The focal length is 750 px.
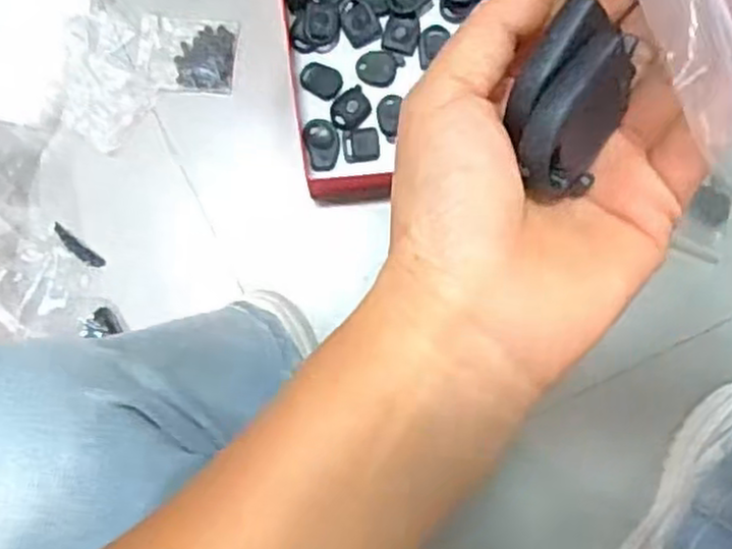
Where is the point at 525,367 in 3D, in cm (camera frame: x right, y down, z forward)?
(3.9, 2.3, 18.5)

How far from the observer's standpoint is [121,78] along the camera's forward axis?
0.693 meters

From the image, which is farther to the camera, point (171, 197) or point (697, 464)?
point (171, 197)

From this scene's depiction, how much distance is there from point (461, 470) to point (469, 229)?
0.060 metres

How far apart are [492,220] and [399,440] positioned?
5.8 cm

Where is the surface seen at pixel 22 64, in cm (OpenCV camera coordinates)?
(-31.5, -19.2, 68.2)

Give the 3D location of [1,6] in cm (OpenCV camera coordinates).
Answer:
(-33.3, -24.4, 68.1)

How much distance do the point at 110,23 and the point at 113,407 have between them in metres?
0.561

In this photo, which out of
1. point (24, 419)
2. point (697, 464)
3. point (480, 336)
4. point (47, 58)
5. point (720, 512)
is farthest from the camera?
point (47, 58)

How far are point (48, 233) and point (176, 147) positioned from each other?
142 millimetres

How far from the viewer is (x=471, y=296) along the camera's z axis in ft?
0.597

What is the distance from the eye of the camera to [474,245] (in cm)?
18.4

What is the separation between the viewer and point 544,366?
0.187 m

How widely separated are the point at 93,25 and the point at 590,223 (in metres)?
0.620

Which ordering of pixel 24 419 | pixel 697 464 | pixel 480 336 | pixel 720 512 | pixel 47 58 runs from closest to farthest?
pixel 480 336 → pixel 24 419 → pixel 720 512 → pixel 697 464 → pixel 47 58

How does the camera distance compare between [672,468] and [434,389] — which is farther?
[672,468]

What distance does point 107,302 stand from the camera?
67.6cm

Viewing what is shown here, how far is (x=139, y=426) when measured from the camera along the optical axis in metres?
0.246

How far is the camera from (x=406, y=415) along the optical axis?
0.181 metres

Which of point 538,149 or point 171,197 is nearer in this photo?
point 538,149

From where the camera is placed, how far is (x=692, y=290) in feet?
2.246

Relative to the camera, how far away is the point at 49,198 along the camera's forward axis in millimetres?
684

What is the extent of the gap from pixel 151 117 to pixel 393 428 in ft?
1.909
